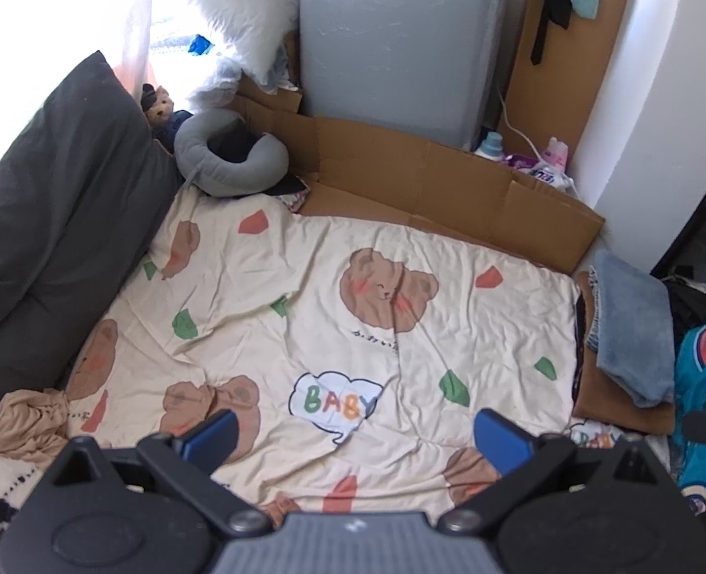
Q: What's the distance to the grey neck pillow at column 231, row 159 from the camera position, in millimetres?
A: 729
Q: What's the distance to the dark cushion at column 53, row 216 from the camera position, in millimetres?
A: 449
Q: What's the distance to the cream bear-print sheet at column 359, row 300 from the camera position, in millimetres?
A: 673
